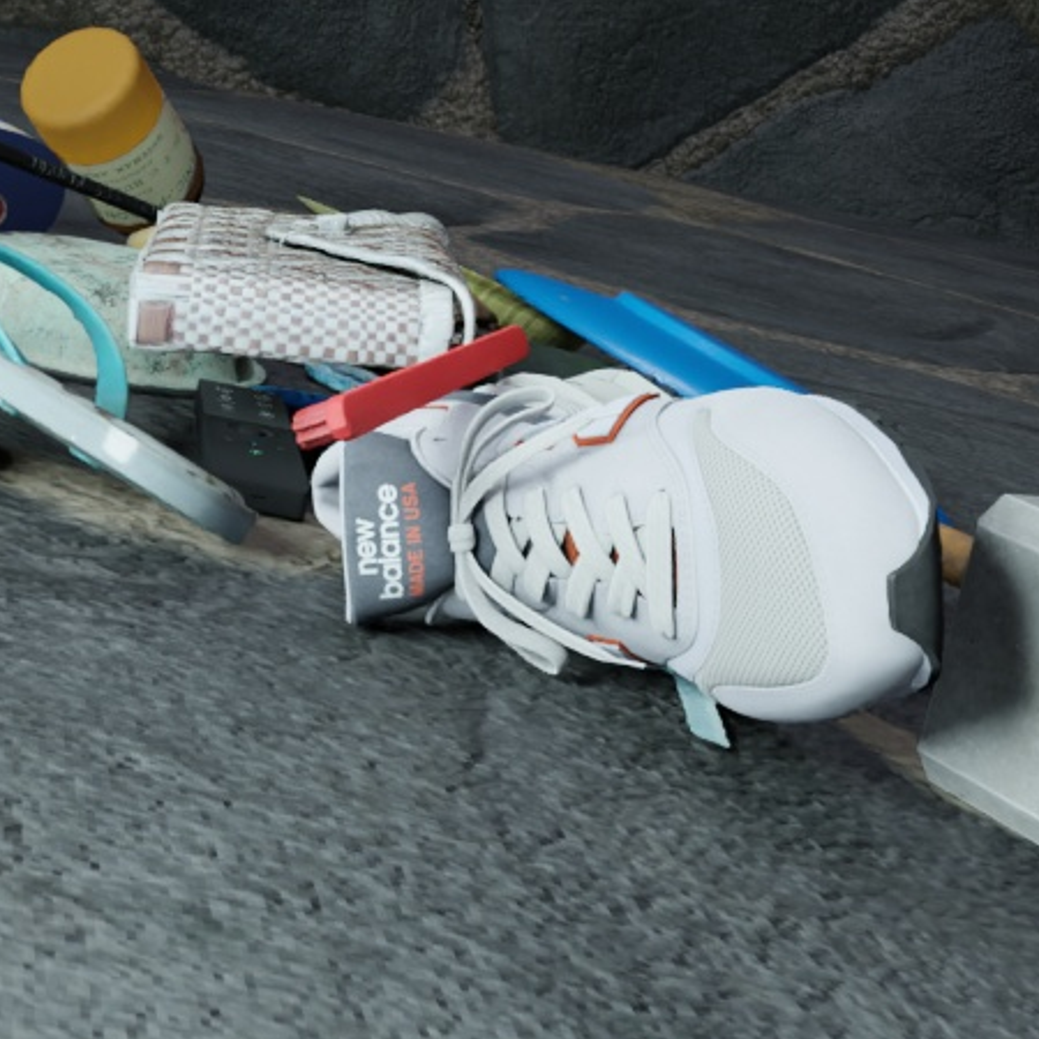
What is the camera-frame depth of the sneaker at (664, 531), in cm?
60.3
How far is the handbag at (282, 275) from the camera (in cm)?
82.0
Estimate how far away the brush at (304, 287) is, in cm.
101.2
